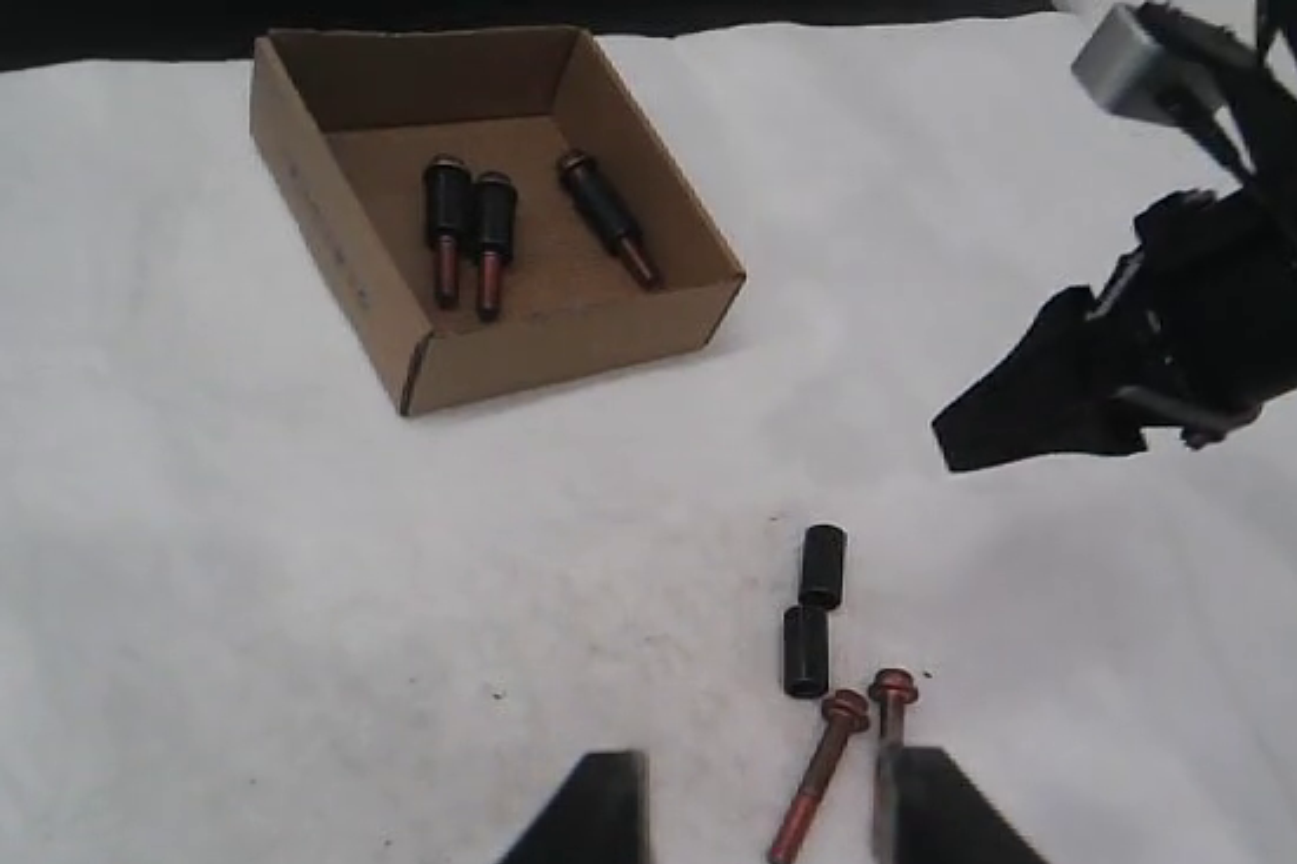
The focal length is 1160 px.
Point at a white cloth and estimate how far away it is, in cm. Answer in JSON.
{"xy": [321, 634], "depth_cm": 39.4}
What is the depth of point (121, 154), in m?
0.465
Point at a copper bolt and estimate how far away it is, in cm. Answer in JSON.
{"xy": [843, 707], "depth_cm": 45.1}
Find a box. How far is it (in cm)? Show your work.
Position in the image: (354, 107)
Edge pixels: (321, 272), (641, 112)
Size in pixels = √((641 - 321)² + (272 - 112)²) = 358 px
Physical size ≈ 15.8 cm
Depth = focal length · physical size / size in pixels = 1160 · 15.8 / 358 = 51.2 cm
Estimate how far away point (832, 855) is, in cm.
42.9
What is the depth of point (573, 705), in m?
0.418
